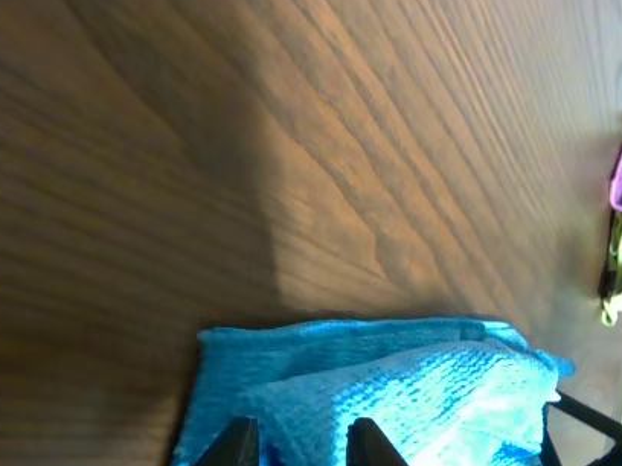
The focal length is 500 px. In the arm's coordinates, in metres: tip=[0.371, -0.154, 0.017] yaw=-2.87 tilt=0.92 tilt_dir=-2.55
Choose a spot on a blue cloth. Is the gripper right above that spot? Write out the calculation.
Blue cloth: pixel (444, 378)
Where the gripper would land: (254, 425)
Offset right in the image: about 0.065 m
Offset up in the image: about -0.009 m (as if seen from straight overhead; perspective puts the point's pixel above the landing spot)
Image right, in the arm's axes = (cos(yaw), sin(yaw)) = (cos(-2.87), sin(-2.87)) = (-0.963, -0.268)
Image up, in the arm's axes = (-sin(yaw), cos(yaw)) = (0.268, -0.963)
Move = offset right * image right + offset up * image up = 0.065 * (-0.963, -0.268) + (-0.009) * (0.268, -0.963) = (-0.065, -0.009) m
Target = tip + move = (0.371, -0.154) + (-0.065, -0.009) = (0.306, -0.163) m
Distance to move = sqrt((-0.065)^2 + (-0.009)^2) = 0.066 m
Lined up (within 0.02 m)? 0.066 >= 0.02, so no
